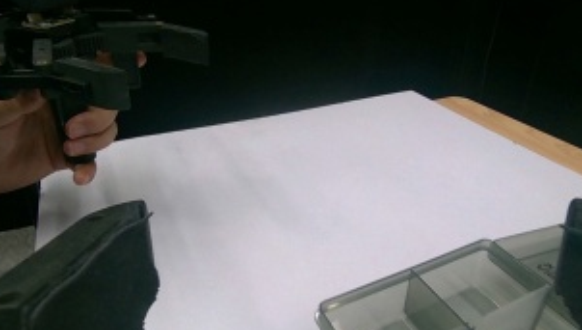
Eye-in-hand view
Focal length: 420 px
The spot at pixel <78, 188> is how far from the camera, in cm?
Roughly 42 cm
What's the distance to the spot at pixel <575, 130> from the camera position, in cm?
Roughly 140 cm
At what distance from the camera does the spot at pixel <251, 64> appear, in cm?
Roughly 106 cm
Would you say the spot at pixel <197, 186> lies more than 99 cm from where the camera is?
Nope
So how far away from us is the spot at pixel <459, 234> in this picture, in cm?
Roughly 34 cm
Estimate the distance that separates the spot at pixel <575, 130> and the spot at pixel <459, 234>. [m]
Roughly 1.37 m
